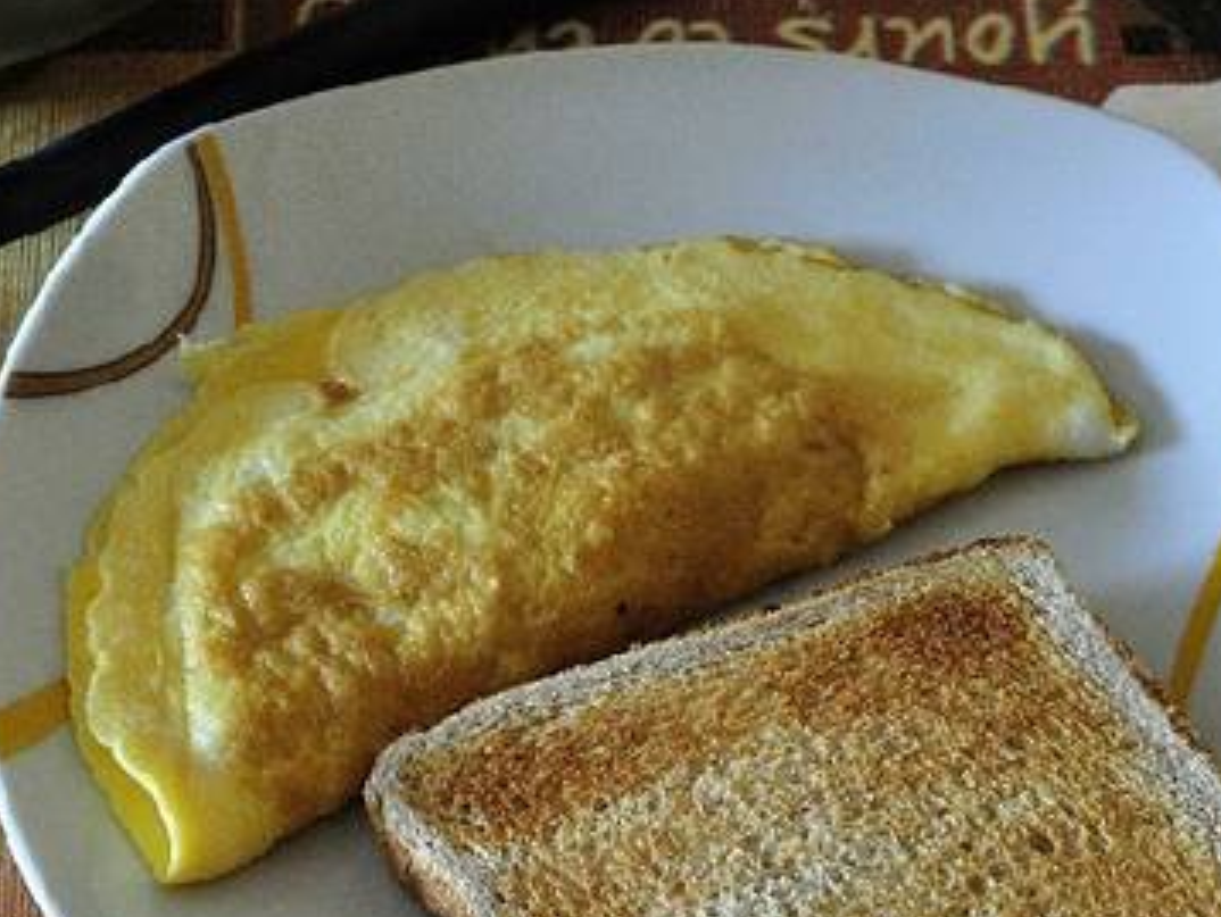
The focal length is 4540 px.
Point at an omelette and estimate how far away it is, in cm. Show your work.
Pixel: (509, 506)
Edges: (69, 669), (1031, 322)
Size in the image = √((1031 − 69)² + (669 − 322)²) = 1023 px
Real size ≈ 13.0 cm
Distance = focal length × real size ÷ size in the image = 4540 × 13.0 ÷ 1023 = 57.7 cm
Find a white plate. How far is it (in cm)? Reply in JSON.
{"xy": [642, 178], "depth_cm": 61.4}
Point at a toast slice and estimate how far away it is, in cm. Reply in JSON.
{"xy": [864, 888], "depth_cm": 53.1}
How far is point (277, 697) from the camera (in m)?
0.553
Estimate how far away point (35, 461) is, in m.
0.573
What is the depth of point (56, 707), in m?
0.551
